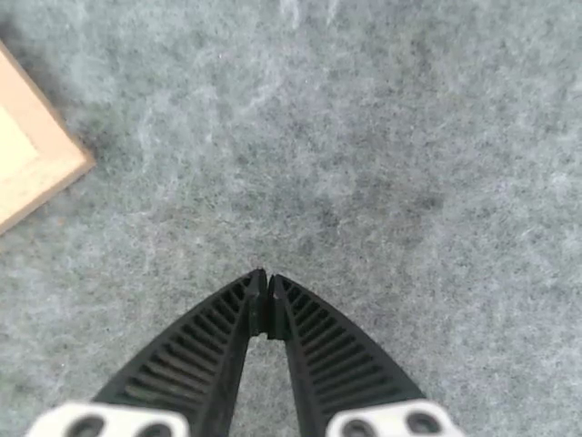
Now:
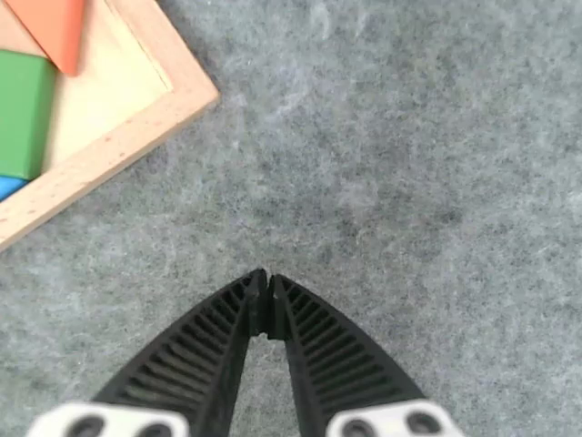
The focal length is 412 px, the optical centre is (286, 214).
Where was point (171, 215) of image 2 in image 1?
[148, 212]
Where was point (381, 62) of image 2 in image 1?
[354, 49]
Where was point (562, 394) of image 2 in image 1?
[553, 377]
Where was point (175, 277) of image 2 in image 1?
[156, 274]
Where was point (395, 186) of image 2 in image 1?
[374, 174]
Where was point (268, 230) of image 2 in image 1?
[248, 224]
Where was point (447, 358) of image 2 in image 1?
[435, 345]
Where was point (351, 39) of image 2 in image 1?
[323, 27]
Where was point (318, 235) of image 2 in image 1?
[298, 226]
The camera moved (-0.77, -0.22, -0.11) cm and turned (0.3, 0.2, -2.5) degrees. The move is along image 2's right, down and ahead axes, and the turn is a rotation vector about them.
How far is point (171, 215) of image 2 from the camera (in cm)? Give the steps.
Match in image 1: (148, 212)
Lens distortion: small
Without the rotation = (148, 212) rotated by (-0.3, -0.2, 2.5) degrees = (147, 208)
Disparity in x = 147 - 171 = -24 px
Pixels from centre = 147 - 286 = -139 px
Depth = (focal length * move right - pixels from centre * move ahead) / disparity = (412 * (-0.77) - (-139) * (-0.11)) / (-24) = (-317.24 - 15.29) / (-24) = -332.53 / (-24) = 13.9 cm
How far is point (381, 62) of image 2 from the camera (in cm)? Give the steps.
Match in image 1: (354, 49)
Lens distortion: small
Without the rotation = (354, 49) rotated by (-0.3, -0.2, 2.5) degrees = (359, 55)
Disparity in x = 359 - 381 = -22 px
Pixels from centre = 359 - 286 = 73 px
Depth = (focal length * move right - pixels from centre * move ahead) / disparity = (412 * (-0.77) - 73 * (-0.11)) / (-22) = (-317.24 - (-8.03)) / (-22) = -309.21 / (-22) = 14.1 cm
